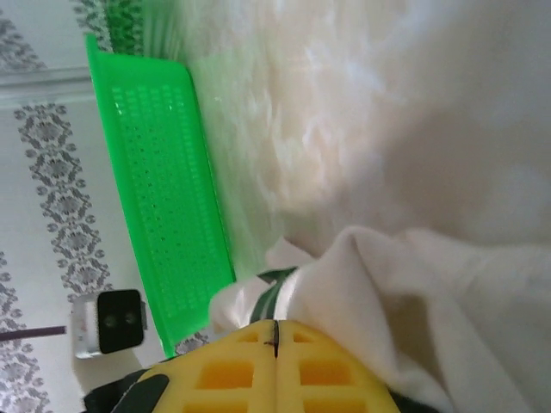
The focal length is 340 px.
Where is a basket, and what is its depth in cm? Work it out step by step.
Position in the image: (148, 107)
Edge pixels: (136, 57), (200, 328)
Size in the image = √((200 − 136)² + (328 − 57)²) = 278 px
Real size ≈ 30.3 cm
Depth = focal length × real size / size in the image = 340 × 30.3 / 278 = 37.1 cm
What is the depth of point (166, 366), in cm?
6.7
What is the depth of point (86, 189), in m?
0.551
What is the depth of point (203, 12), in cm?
27.9
